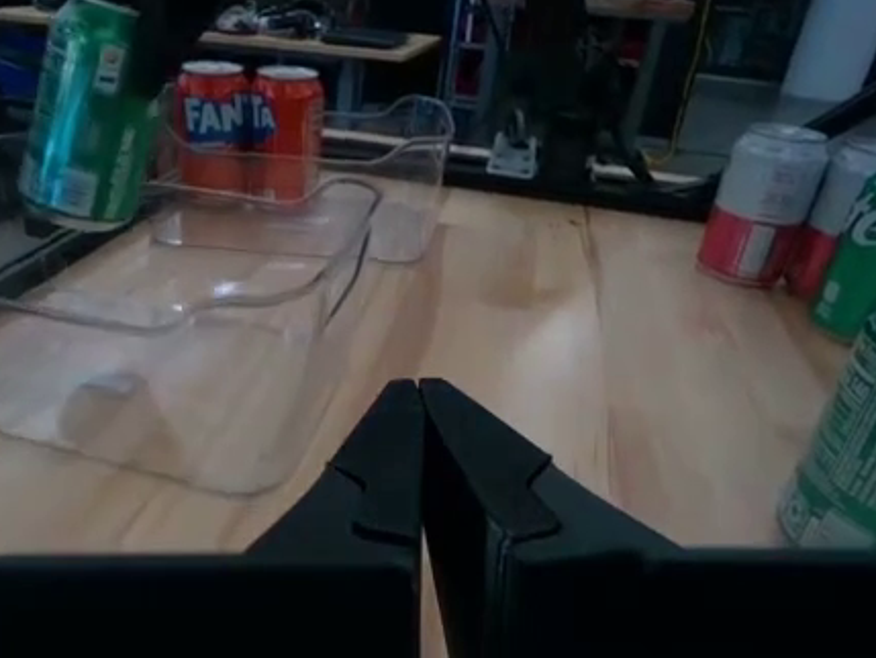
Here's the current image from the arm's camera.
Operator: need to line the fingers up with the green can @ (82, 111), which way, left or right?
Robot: left
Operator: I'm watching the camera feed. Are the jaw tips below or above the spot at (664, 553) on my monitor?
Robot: above
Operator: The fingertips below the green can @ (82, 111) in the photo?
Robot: yes
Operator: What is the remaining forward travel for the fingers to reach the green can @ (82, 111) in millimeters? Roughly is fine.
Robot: 263
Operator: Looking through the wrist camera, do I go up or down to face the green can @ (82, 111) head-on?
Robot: up
